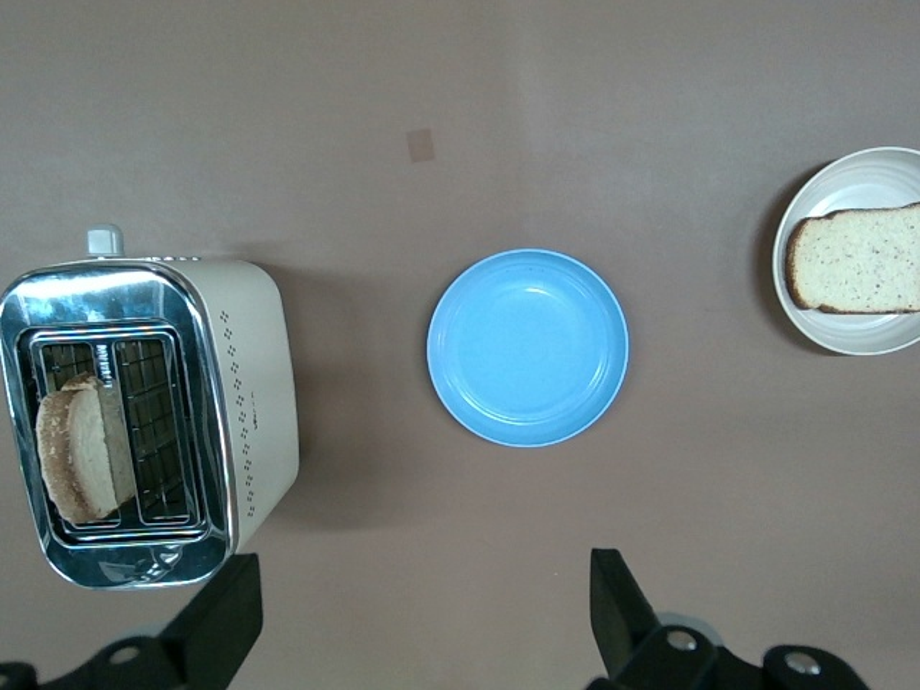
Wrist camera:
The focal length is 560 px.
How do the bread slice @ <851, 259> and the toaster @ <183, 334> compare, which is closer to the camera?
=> Closer: the toaster
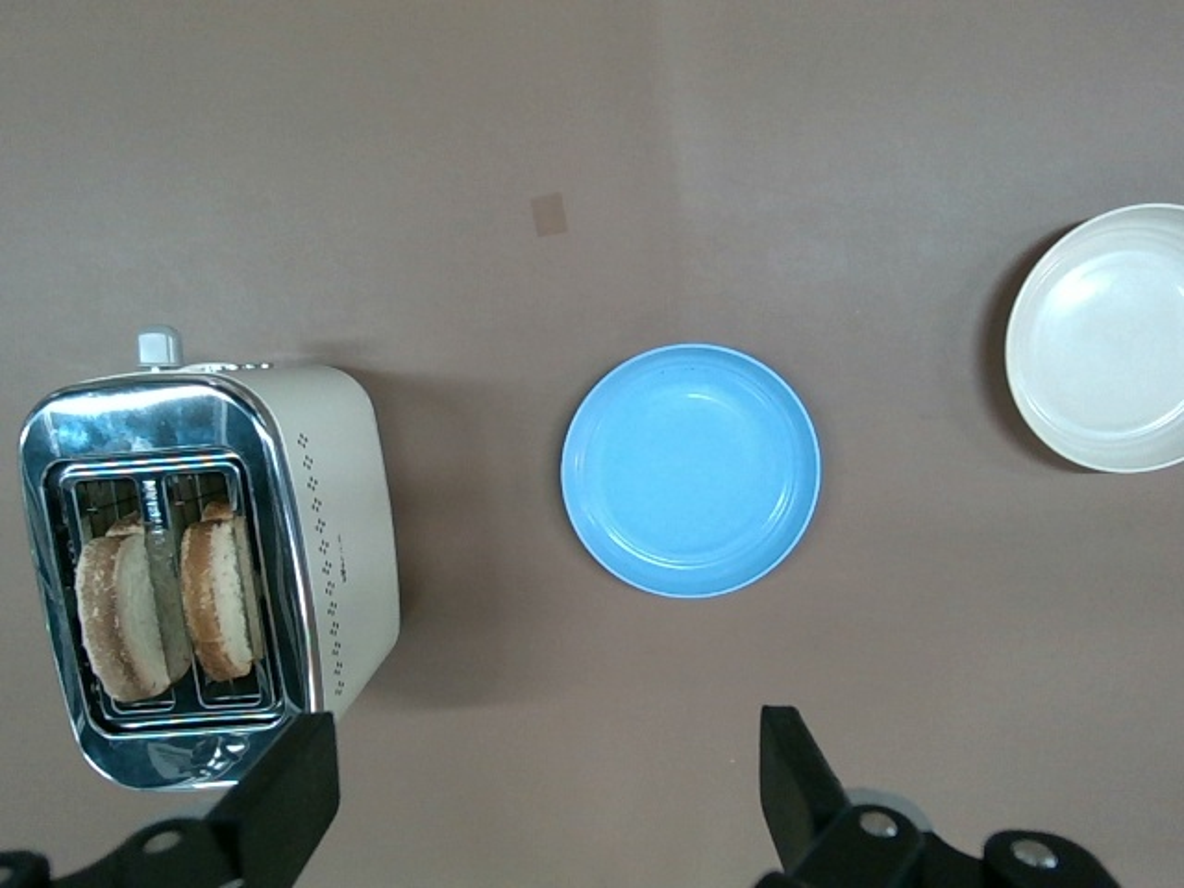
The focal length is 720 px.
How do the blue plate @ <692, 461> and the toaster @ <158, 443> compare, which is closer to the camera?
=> Closer: the toaster
